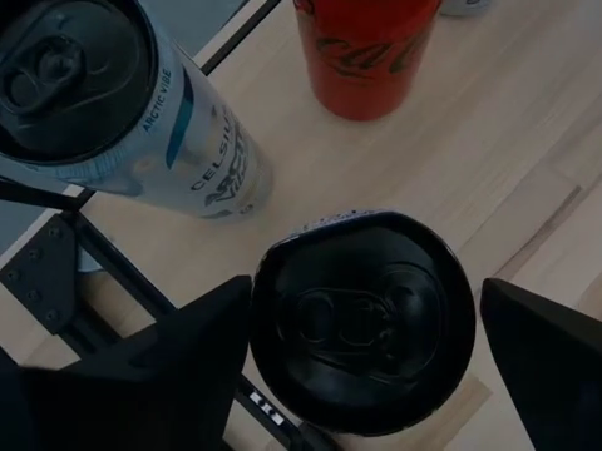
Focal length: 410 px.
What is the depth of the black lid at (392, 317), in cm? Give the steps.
Real span ≈ 5.3 cm
Opposite edges: (257, 362), (470, 292)
Apparent span = √((470 − 257)² + (362 − 292)²) = 224 px
Depth = focal length × real span ÷ apparent span = 410 × 5.3 ÷ 224 = 9.7 cm
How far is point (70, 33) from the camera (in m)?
0.106
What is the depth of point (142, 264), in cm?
25.7
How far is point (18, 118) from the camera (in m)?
0.105
